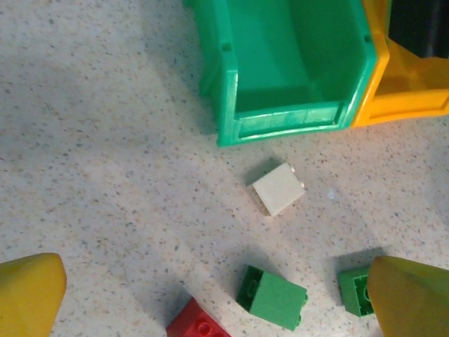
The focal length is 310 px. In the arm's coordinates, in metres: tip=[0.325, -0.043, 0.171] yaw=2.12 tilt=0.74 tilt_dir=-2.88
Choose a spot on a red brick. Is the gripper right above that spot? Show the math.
Red brick: at (199, 335)
Spot straight below the gripper: (166, 245)
Gap right in the picture ≈ 0.021 m
Gap up in the picture ≈ -0.056 m
Picture right, in the arm's axes = (cos(yaw), sin(yaw)) = (cos(2.12), sin(2.12)) = (-0.522, 0.853)
Picture up, in the arm's axes = (-sin(yaw), cos(yaw)) = (-0.853, -0.522)
Move = gap right * picture right + gap up * picture up = 0.021 * (-0.522, 0.853) + (-0.056) * (-0.853, -0.522) = (0.037, 0.047) m
Target = tip + move = (0.325, -0.043) + (0.037, 0.047) = (0.362, 0.004) m
Length of the move = sqrt(0.037^2 + 0.047^2) = 0.060 m
Lined up (within 0.02 m)? 0.060 >= 0.02, so no
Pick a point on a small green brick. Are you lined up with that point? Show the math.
Small green brick: at (272, 295)
Spot straight below the gripper: (166, 245)
Gap right in the picture ≈ 0.075 m
Gap up in the picture ≈ -0.034 m
Picture right, in the arm's axes = (cos(yaw), sin(yaw)) = (cos(2.12), sin(2.12)) = (-0.522, 0.853)
Picture up, in the arm's axes = (-sin(yaw), cos(yaw)) = (-0.853, -0.522)
Move = gap right * picture right + gap up * picture up = 0.075 * (-0.522, 0.853) + (-0.034) * (-0.853, -0.522) = (-0.010, 0.082) m
Target = tip + move = (0.325, -0.043) + (-0.010, 0.082) = (0.315, 0.039) m
Length of the move = sqrt((-0.010)^2 + 0.082^2) = 0.083 m
Lined up (within 0.02 m)? 0.083 >= 0.02, so no
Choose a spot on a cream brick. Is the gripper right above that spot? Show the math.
Cream brick: at (278, 189)
Spot straight below the gripper: (166, 245)
Gap right in the picture ≈ 0.089 m
Gap up in the picture ≈ 0.046 m
Picture right, in the arm's axes = (cos(yaw), sin(yaw)) = (cos(2.12), sin(2.12)) = (-0.522, 0.853)
Picture up, in the arm's axes = (-sin(yaw), cos(yaw)) = (-0.853, -0.522)
Move = gap right * picture right + gap up * picture up = 0.089 * (-0.522, 0.853) + 0.046 * (-0.853, -0.522) = (-0.086, 0.052) m
Target = tip + move = (0.325, -0.043) + (-0.086, 0.052) = (0.239, 0.009) m
Length of the move = sqrt((-0.086)^2 + 0.052^2) = 0.100 m
Lined up (within 0.02 m)? 0.100 >= 0.02, so no
